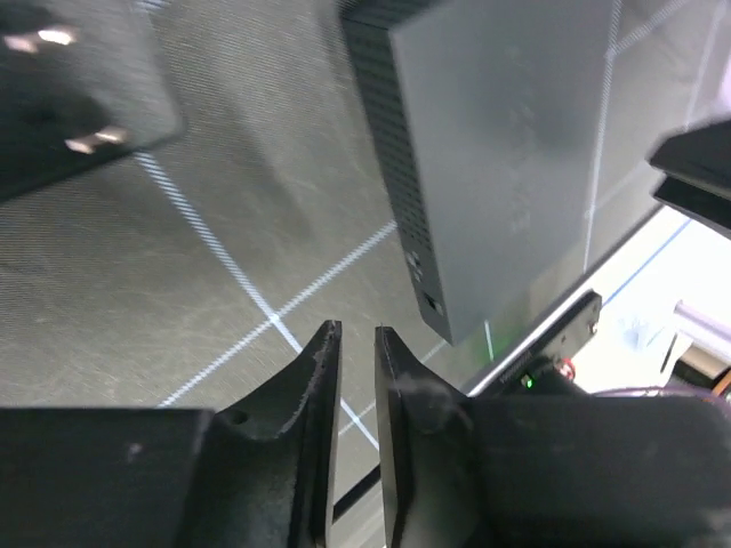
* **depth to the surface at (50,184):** 0.071 metres
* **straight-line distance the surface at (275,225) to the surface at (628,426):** 0.137 metres
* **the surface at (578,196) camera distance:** 0.226 metres
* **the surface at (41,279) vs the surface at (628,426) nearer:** The surface at (628,426)
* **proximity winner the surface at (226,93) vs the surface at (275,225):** The surface at (226,93)
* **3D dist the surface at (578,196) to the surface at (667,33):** 0.110 metres
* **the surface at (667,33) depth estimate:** 0.243 metres
